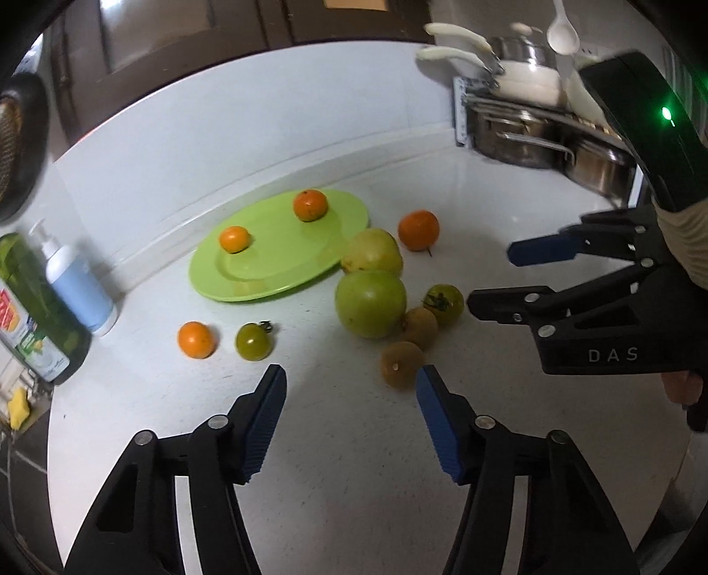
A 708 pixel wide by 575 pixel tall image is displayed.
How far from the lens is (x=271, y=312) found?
233 millimetres

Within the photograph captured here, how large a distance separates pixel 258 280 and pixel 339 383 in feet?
0.46

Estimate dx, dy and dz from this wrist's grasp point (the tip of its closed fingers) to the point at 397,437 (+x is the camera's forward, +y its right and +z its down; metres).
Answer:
(0.012, 0.028, 0.045)

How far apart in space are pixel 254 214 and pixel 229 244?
0.279 ft

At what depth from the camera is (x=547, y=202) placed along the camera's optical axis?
0.989ft

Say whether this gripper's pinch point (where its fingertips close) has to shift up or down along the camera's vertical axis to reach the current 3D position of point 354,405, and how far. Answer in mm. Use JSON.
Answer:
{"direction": "down", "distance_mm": 31}

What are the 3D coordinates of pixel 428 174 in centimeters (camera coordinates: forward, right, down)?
(39.9, 12.7, -20.5)

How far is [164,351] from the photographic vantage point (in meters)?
0.22

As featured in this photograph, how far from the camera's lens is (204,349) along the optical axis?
19.7cm

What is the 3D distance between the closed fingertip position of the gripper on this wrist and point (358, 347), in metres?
0.06

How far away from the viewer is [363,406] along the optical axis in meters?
0.16

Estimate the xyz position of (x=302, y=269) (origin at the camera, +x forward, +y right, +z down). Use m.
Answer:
(0.249, -0.045, -0.029)

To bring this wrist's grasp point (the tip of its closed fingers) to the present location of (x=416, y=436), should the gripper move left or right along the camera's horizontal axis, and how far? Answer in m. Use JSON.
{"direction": "right", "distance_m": 0.039}

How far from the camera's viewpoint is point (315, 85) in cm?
31.8

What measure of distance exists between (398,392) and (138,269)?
0.40 m

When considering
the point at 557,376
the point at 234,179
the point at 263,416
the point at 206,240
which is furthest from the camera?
the point at 234,179

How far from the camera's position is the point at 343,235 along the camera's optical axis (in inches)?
10.84

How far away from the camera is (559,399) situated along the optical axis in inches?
5.18

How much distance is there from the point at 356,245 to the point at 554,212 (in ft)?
0.98

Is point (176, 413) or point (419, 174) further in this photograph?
point (419, 174)

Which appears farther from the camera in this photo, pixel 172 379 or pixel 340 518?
pixel 172 379

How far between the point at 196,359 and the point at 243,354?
6.2 cm

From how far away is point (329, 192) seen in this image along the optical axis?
1.141 feet

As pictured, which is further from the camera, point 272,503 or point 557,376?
point 557,376

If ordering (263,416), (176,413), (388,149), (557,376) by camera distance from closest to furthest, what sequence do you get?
(263,416)
(557,376)
(176,413)
(388,149)

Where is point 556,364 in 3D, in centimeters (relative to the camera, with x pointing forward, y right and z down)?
(7.6, 7.5, 2.3)

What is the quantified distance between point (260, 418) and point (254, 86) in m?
0.41
